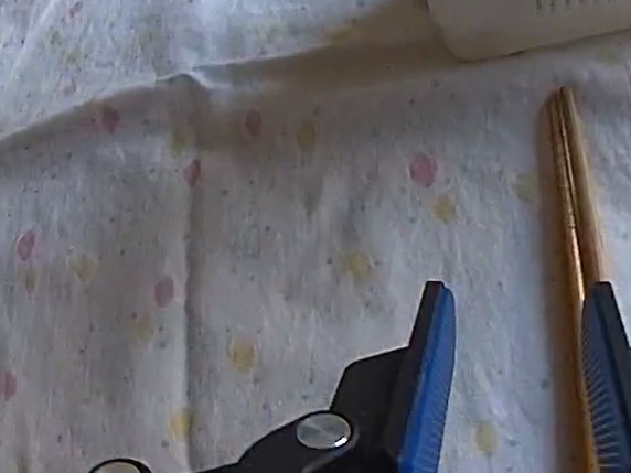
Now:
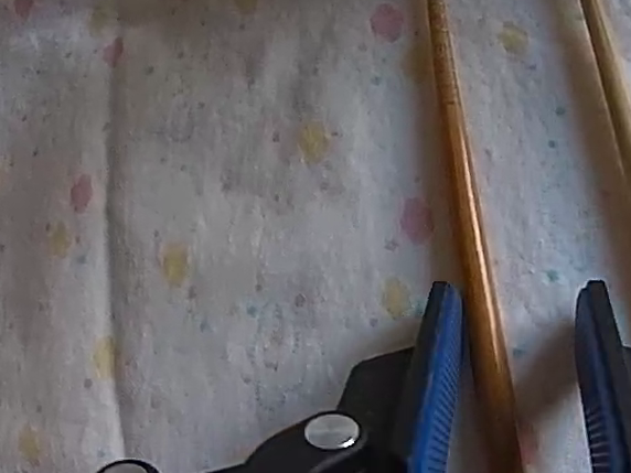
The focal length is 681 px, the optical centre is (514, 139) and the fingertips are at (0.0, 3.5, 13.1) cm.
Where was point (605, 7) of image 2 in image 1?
[601, 164]
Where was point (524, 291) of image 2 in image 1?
[521, 396]
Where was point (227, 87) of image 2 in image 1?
[290, 214]
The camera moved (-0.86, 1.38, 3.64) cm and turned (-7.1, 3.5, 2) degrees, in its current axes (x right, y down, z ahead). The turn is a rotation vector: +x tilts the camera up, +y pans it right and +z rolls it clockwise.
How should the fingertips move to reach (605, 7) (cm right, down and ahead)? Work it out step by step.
Same point in image 1: (601, 164)
Lens distortion: small
With the camera's turn undone = (601, 164) rotated by (7.1, -3.5, -2) degrees = (559, 77)
Parallax in y = 77 - 7 = 70 px
Pixels from centre = 77 - 139 = -62 px
Depth = (focal length * move down - pixels from centre * move ahead) / parallax = (681 * 1.38 - (-62) * 3.64) / 70 = (939.78 - (-225.68)) / 70 = 1165.46 / 70 = 16.6 cm
Right of the camera = (x - centre x) * depth / focal length = (605 - 514) * 16.6 / 681 = 2.2 cm
Down from the camera = (y - centre y) * depth / focal length = (7 - 139) * 16.6 / 681 = -3.2 cm
Offset = (right, down, depth) - fingertips = (2.2, -3.2, 16.6) - (0.0, 3.5, 13.1) = (2.2, -6.7, 3.5) cm
Between the fingers? no
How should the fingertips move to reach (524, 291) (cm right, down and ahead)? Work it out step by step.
Same point in image 1: (521, 396)
Lens distortion: large, but it mostly cancels out here
With the camera's turn undone = (521, 396) rotated by (7.1, -3.5, -2) degrees = (487, 304)
Parallax in x = 487 - 524 = -37 px
Pixels from centre = 487 - 514 = -27 px
Depth = (focal length * move right - pixels from centre * move ahead) / parallax = (681 * (-0.86) - (-27) * 3.64) / (-37) = (-585.66 - (-98.28)) / (-37) = -487.38 / (-37) = 13.2 cm
Right of the camera = (x - centre x) * depth / focal length = (524 - 514) * 13.2 / 681 = 0.2 cm
Down from the camera = (y - centre y) * depth / focal length = (291 - 139) * 13.2 / 681 = 2.9 cm
Offset = (right, down, depth) - fingertips = (0.2, 2.9, 13.2) - (0.0, 3.5, 13.1) = (0.2, -0.6, 0.1) cm
Between the fingers? yes
